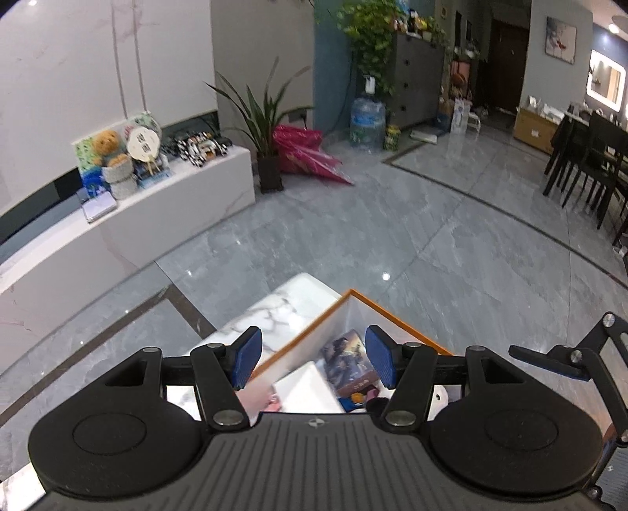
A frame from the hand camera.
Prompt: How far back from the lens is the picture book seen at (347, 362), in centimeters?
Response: 35.0 cm.

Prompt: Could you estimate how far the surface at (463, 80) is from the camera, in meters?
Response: 3.328 m.

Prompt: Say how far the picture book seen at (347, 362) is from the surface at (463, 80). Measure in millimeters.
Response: 4640 mm.

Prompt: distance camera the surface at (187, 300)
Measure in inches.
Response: 40.4 in.

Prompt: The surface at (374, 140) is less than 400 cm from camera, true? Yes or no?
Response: Yes.

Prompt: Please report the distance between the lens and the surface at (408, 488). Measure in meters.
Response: 0.039 m.

